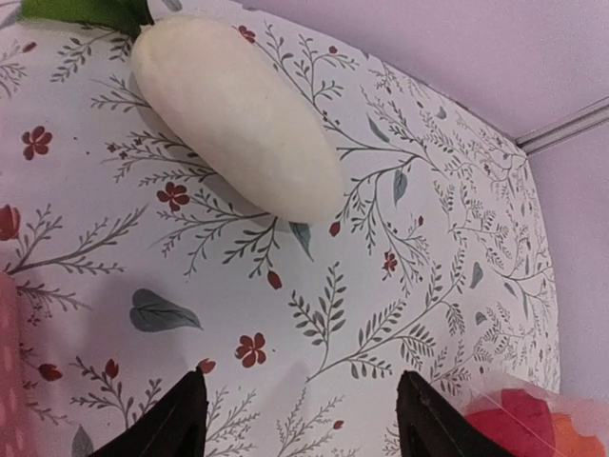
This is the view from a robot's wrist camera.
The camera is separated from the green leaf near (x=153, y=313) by 12.6 centimeters.
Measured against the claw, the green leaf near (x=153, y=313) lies left.
